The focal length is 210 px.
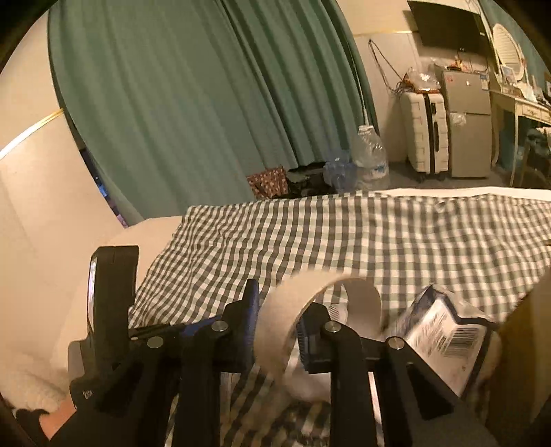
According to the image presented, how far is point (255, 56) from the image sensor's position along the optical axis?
4.493 feet

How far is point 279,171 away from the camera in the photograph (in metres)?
1.648

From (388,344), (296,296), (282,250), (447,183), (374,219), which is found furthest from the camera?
(447,183)

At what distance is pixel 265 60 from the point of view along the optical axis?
1.377 m

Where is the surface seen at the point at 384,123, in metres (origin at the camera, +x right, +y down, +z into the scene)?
(0.888, -0.875, 1.404)

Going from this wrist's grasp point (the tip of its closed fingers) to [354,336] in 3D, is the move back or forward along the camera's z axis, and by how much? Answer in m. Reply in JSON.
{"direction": "back", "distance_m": 0.060}

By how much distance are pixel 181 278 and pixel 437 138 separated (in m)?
1.532

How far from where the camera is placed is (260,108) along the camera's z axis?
1.605 metres

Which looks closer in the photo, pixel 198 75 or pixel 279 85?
pixel 198 75

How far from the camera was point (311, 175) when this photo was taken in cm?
165.2

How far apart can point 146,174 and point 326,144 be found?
1524 millimetres

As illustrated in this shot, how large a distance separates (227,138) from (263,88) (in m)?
0.705

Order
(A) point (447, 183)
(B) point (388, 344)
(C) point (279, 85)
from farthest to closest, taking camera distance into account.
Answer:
(C) point (279, 85) > (A) point (447, 183) > (B) point (388, 344)

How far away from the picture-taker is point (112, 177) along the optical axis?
621 mm

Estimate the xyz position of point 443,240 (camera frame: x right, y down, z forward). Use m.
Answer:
(0.201, 0.012, 0.195)

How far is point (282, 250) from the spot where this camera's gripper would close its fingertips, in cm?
15.1

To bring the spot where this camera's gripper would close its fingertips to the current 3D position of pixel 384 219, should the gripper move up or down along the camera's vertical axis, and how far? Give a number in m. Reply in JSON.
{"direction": "up", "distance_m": 0.050}

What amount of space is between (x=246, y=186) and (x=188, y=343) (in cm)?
133.3

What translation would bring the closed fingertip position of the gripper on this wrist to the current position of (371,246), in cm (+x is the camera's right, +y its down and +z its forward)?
(11.2, -1.8, 10.2)

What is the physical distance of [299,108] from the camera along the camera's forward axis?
1633mm

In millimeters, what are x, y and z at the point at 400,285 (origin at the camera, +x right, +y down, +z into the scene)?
(129, 57, 186)

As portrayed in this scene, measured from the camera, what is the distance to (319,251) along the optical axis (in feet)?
0.847

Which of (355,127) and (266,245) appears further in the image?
(355,127)

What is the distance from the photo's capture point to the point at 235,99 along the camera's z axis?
1326 mm

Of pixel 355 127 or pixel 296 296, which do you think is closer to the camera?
pixel 296 296

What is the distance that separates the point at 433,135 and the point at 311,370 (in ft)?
4.986

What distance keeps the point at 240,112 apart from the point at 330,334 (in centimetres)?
162.4
